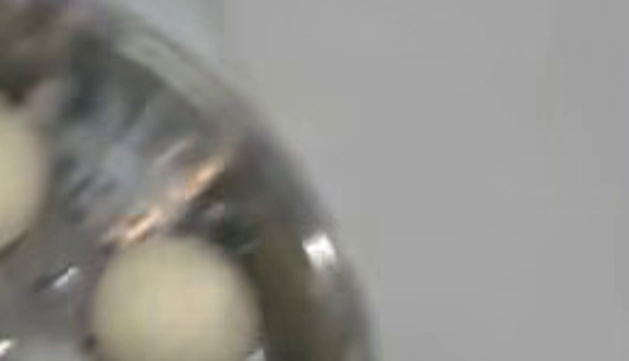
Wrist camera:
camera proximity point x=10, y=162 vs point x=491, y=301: point x=10, y=162
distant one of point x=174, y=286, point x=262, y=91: point x=262, y=91
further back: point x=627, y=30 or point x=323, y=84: point x=323, y=84
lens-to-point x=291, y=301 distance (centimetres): 36.4
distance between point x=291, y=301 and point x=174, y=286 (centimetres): 5.7
